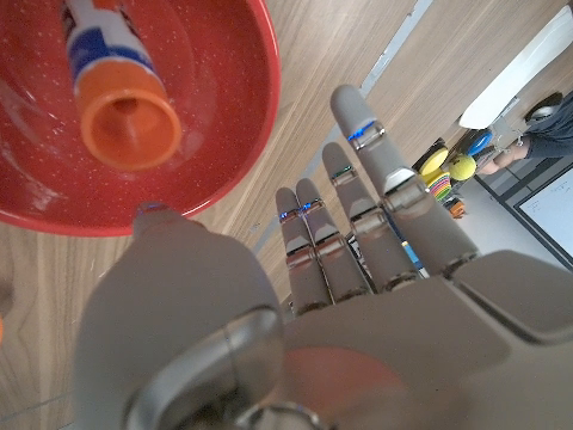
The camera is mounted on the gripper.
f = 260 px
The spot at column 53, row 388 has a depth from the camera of 42.0 centimeters.
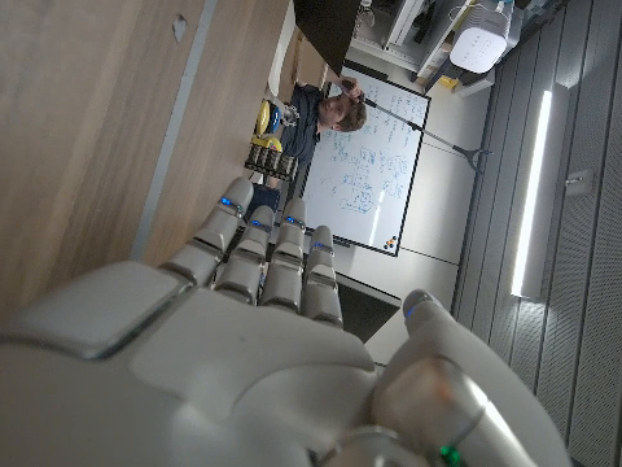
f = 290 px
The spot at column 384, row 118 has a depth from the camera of 209.5 centimeters.
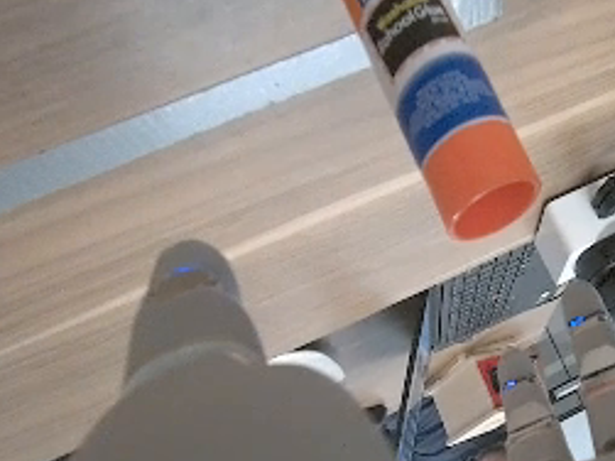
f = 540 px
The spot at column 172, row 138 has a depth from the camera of 24.4 centimeters.
